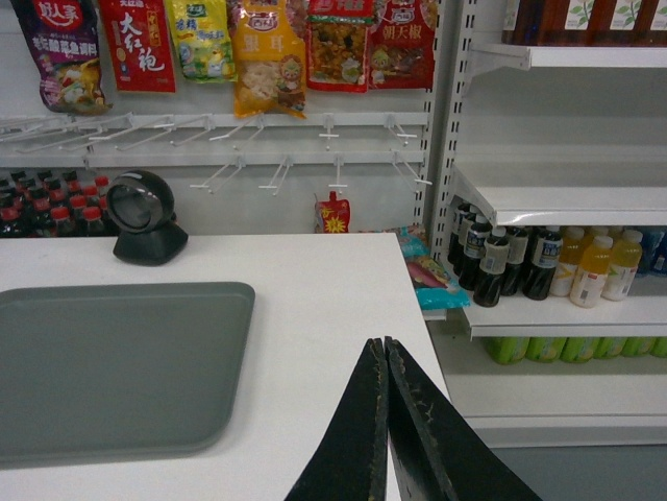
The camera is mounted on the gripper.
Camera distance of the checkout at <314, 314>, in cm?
53.6 cm
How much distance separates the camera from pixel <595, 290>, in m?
1.026 m
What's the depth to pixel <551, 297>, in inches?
42.7 in
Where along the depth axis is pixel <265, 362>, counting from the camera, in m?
0.459 m
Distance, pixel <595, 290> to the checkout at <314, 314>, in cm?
82.0 cm
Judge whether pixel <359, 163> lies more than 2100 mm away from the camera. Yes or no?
No
